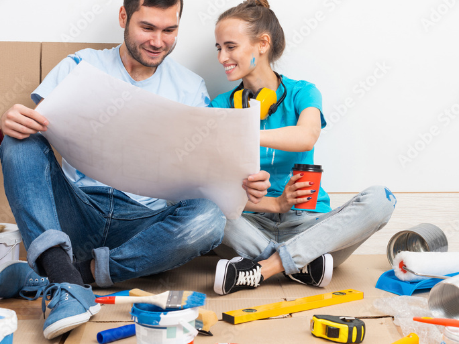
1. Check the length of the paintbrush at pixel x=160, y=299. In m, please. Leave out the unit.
0.2
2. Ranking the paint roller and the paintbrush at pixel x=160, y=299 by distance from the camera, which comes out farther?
paint roller
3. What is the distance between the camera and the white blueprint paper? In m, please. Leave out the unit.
1.7
